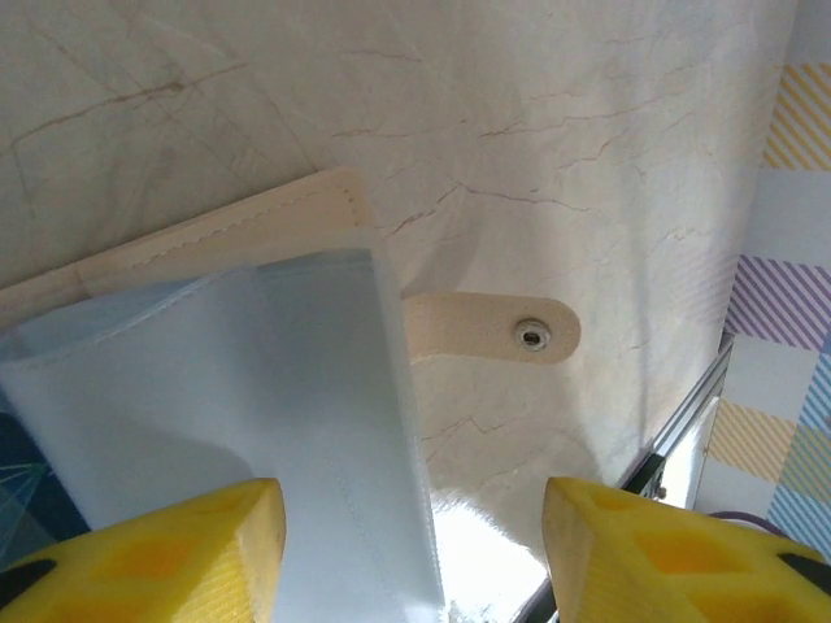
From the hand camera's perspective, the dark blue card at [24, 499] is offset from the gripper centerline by 1.2 cm up.
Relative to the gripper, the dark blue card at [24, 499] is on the left.
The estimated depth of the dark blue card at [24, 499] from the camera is 7.8 cm.
